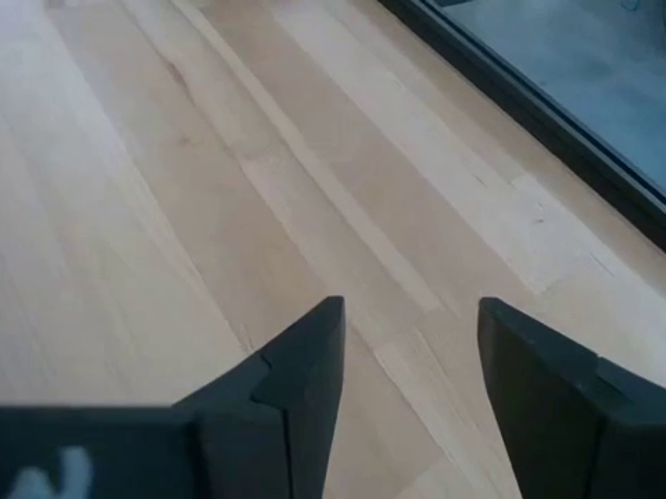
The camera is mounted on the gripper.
**Question:** closer one? point column 31, row 381 / point column 260, row 130
Options: point column 260, row 130 | point column 31, row 381
**Answer:** point column 31, row 381

**Question:** Which lies at the greater depth: point column 142, row 465 or point column 42, row 323?
Options: point column 42, row 323 | point column 142, row 465
**Answer:** point column 42, row 323

**Question:** Let me check the distance from point column 142, row 465 to point column 260, row 130.
Options: 0.370 m | 0.259 m
**Answer:** 0.259 m

**Question:** Depth to point column 419, row 207, please.
Options: 0.259 m | 0.459 m | 0.146 m
**Answer:** 0.259 m

**Question:** From where this photo was taken, how far away is point column 543, row 126?
Options: 0.656 m | 0.308 m
**Answer:** 0.308 m

**Question:** Point column 419, row 207 to point column 543, row 126, how far?
Options: 0.128 m | 0.064 m
**Answer:** 0.128 m

**Question:** Work out how far point column 27, row 69 is from the camera's viewpoint.
Options: 0.281 m | 0.450 m
**Answer:** 0.281 m

